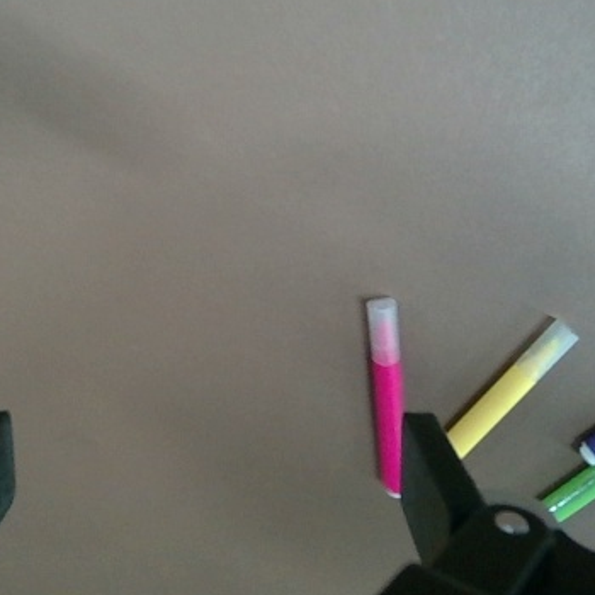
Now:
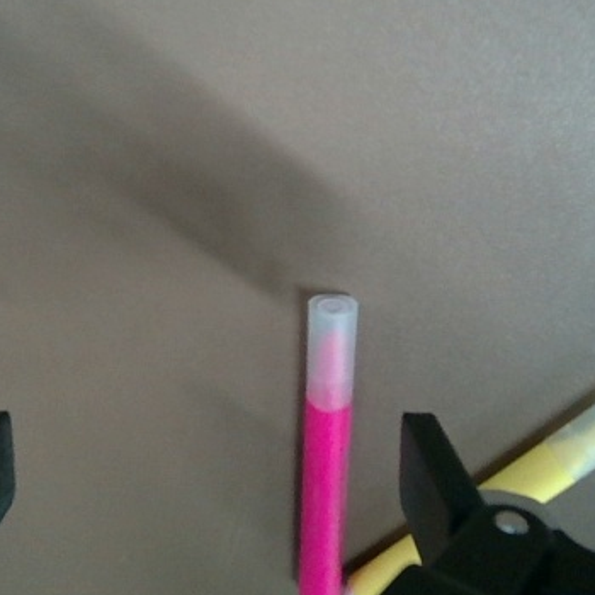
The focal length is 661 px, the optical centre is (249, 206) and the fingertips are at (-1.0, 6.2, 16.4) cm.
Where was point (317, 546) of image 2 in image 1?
[390, 448]
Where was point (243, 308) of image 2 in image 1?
[329, 313]
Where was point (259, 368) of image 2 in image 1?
[341, 346]
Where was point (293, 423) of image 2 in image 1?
[365, 373]
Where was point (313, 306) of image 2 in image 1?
[370, 306]
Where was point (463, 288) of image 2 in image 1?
[453, 283]
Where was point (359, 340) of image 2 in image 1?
[400, 322]
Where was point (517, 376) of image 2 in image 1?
[492, 328]
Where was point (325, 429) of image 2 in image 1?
[386, 376]
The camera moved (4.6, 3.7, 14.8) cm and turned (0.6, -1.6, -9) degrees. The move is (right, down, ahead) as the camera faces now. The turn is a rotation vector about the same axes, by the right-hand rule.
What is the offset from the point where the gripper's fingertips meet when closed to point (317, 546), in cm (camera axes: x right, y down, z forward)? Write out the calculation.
Same point in image 1: (390, 448)
Lens distortion: small
Without the rotation = (390, 448) rotated by (-0.6, 1.6, 9) degrees = (369, 478)
Shift in y = 478 - 546 = -68 px
Pixels from centre = 478 - 206 = 272 px
Depth = (focal length · move down - pixels from centre · move ahead) / shift = (661 · 3.7 - 272 · 14.8) / (-68) = (2445.7 - 4025.6) / (-68) = -1579.9 / (-68) = 23.2 cm
Right of the camera ≈ 2.4 cm
Down from the camera ≈ 12.1 cm
Offset = (right, down, depth) - fingertips = (2.4, 12.1, 23.2) - (-1.0, 6.2, 16.4) = (3.4, 5.9, 6.8) cm
If I closed now, would that point be between the fingertips? no
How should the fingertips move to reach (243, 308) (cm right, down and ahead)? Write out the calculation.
Same point in image 1: (329, 313)
Lens distortion: small
Without the rotation = (329, 313) rotated by (-0.6, 1.6, 9) degrees = (329, 333)
Shift in x = 329 - 243 = 86 px
Pixels from centre = 329 - 249 = 80 px
Depth = (focal length · move right - pixels from centre · move ahead) / shift = (661 · 4.6 - 80 · 14.8) / 86 = (3040.6 - 1184) / 86 = 1856.6 / 86 = 21.6 cm
Right of the camera = (x - centre x) · depth / focal length = (243 - 249) · 21.6 / 661 = -0.2 cm
Down from the camera = (y - centre y) · depth / focal length = (308 - 206) · 21.6 / 661 = 3.3 cm
Offset = (right, down, depth) - fingertips = (-0.2, 3.3, 21.6) - (-1.0, 6.2, 16.4) = (0.8, -2.9, 5.2) cm
If I closed now, would that point be between the fingertips? no
